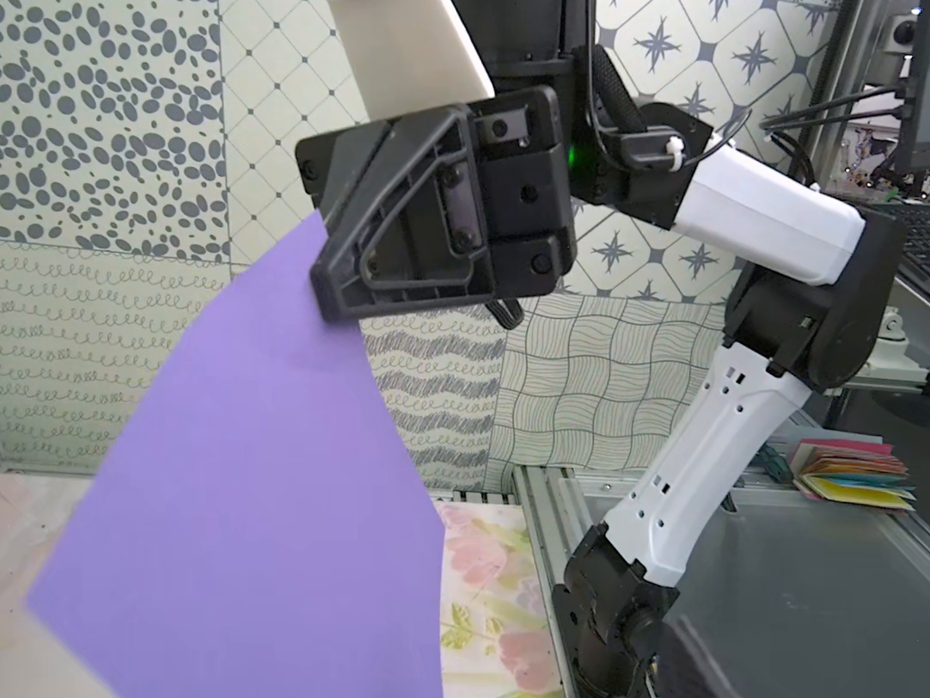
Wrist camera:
How far above or below the gripper's pointing line does the paper seen at (223, 633) sit in the in-hand camera, in inches? Use a full sentence. In the end effector frame, the vertical misalignment between the approach axis and the paper seen at (223, 633) is 0.4 inches up.
Is the paper seen at (223, 633) sitting left or right of the fingertips? Use a full sentence. From the hand's current position, the paper seen at (223, 633) is to the left.
Depth estimate for the paper seen at (223, 633), please. (Unit: inches) Use a full sentence. In this image, the depth of the paper seen at (223, 633) is roughly 3.5 inches.
